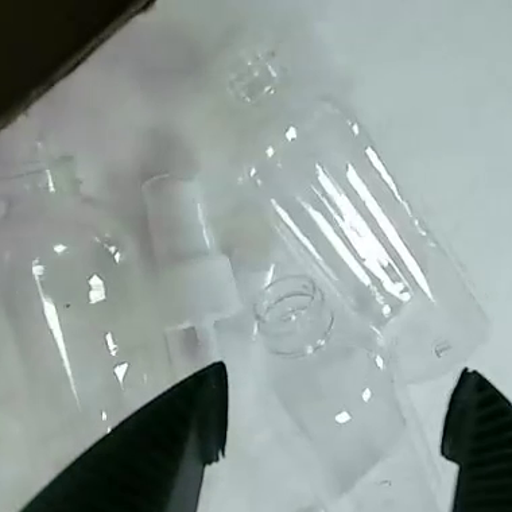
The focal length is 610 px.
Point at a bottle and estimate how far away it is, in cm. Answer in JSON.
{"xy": [333, 384], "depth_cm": 23.6}
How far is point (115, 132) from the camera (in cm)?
18.7
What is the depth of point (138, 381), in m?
0.202
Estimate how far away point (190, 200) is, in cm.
19.4
